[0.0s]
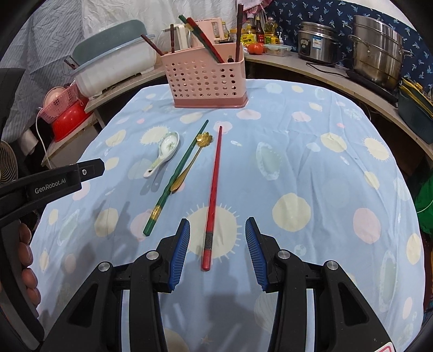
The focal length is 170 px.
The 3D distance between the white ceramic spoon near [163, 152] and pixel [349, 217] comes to 291 millimeters.
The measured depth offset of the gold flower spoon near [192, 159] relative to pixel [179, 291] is 119 millimeters.
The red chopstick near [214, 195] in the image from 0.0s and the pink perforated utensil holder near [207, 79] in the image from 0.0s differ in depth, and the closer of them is the red chopstick.
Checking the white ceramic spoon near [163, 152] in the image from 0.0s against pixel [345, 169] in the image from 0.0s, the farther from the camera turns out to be the white ceramic spoon near [163, 152] in the image from 0.0s.
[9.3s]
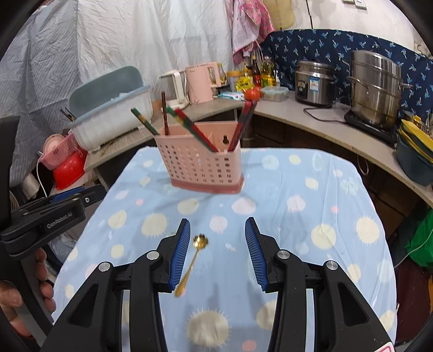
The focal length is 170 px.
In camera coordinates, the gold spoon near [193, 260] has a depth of 266 millimeters.
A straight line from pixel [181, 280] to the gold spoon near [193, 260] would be 43 millimeters long.
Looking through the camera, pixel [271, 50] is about 1000 millimeters away.
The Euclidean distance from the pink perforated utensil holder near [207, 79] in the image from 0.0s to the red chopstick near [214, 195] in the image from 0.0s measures 262 millimeters.
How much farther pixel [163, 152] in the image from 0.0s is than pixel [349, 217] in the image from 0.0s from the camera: 115 millimeters.
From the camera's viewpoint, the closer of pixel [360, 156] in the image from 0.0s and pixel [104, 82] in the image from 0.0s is pixel [360, 156] in the image from 0.0s.
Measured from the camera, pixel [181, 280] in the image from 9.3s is 238 millimeters away.
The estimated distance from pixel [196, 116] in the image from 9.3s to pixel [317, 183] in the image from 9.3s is 561 millimeters.
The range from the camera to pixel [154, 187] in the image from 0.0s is 226 millimeters.
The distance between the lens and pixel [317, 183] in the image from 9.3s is 351 millimeters.
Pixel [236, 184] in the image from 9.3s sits 370 millimeters from the camera.
